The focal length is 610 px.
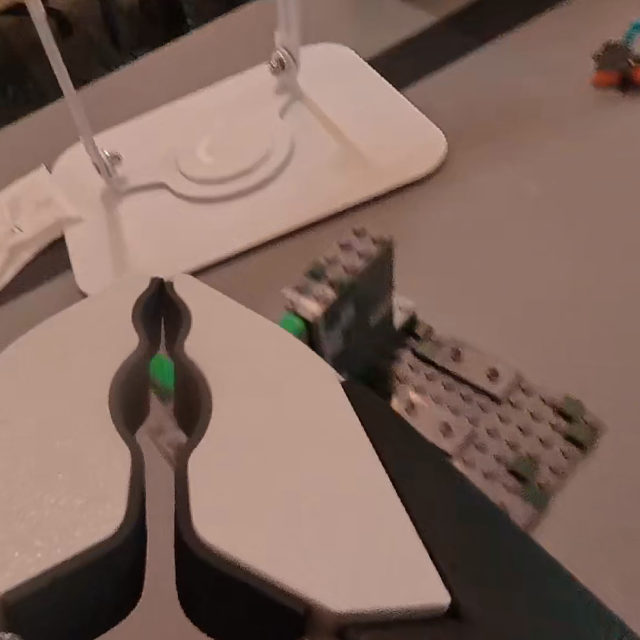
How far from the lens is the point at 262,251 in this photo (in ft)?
1.122

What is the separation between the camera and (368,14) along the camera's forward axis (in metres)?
0.479

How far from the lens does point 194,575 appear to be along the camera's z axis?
69 mm

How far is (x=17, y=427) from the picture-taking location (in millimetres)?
77

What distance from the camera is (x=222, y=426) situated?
8.6 centimetres
